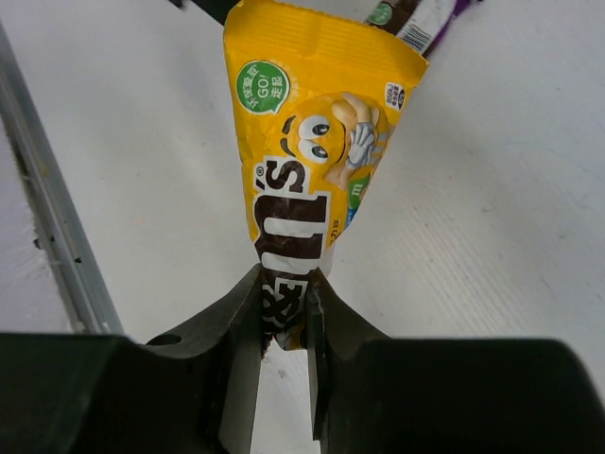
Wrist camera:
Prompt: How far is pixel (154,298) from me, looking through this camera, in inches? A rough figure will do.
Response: 12 in.

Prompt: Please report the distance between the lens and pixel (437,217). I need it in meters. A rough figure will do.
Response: 0.25 m.

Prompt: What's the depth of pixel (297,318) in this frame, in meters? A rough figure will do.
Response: 0.13 m.

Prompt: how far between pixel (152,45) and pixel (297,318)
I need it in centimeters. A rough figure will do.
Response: 31 cm.

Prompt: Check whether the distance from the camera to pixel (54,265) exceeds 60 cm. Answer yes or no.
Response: No.

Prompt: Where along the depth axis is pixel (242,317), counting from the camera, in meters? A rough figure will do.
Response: 0.09 m.

